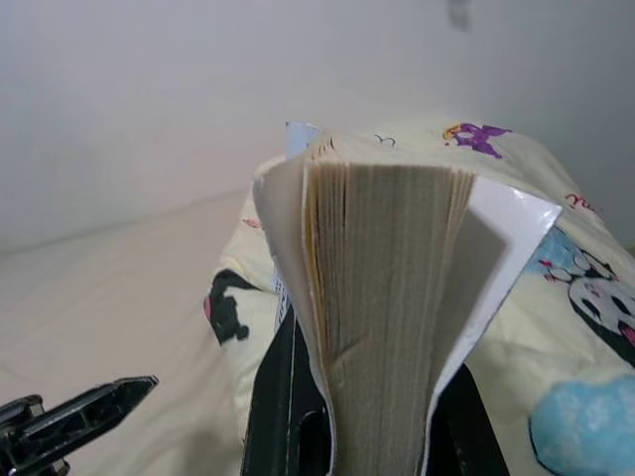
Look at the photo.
Euclidean the point at <176, 38>–the point at <393, 264> (cm): 92.4
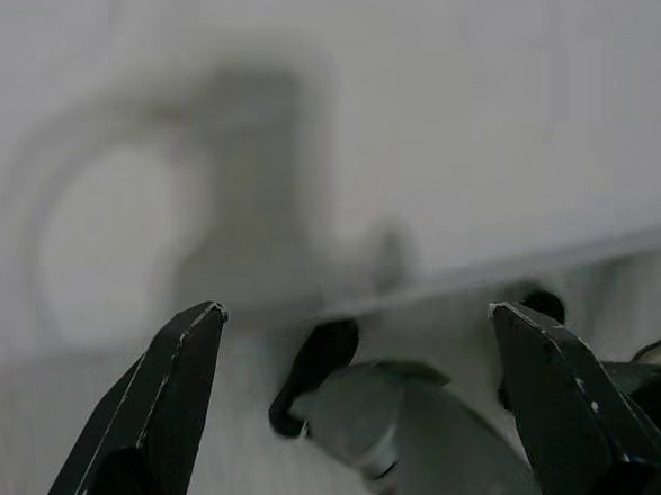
Euclidean the point at <163, 287>–the point at <172, 214> (cm): 3.2
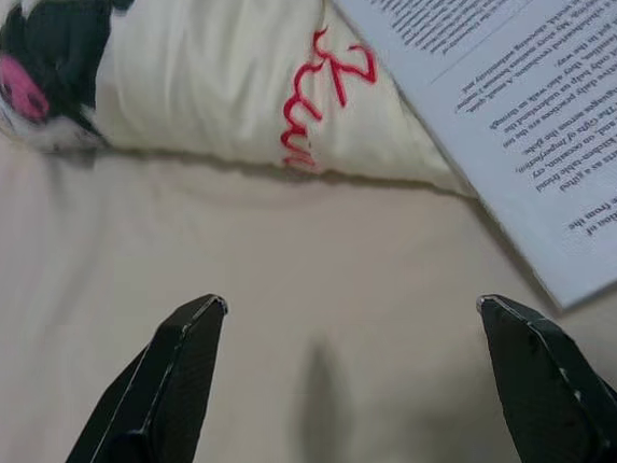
Euclidean the point at <276, 52>–the point at <152, 139> (cm): 10.5
